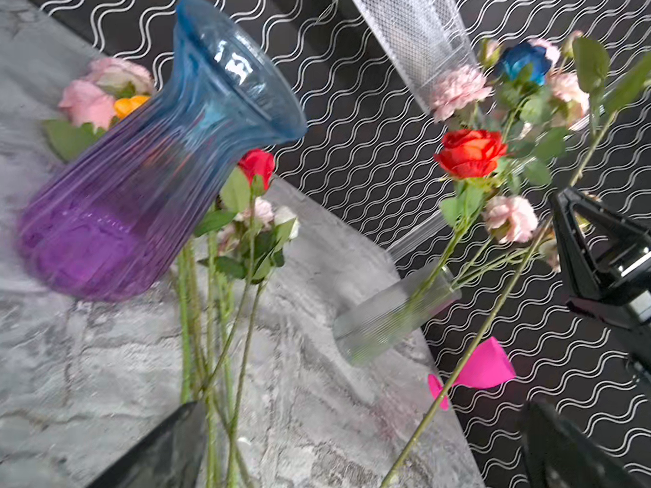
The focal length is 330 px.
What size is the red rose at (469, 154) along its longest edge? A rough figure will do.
~0.08 m
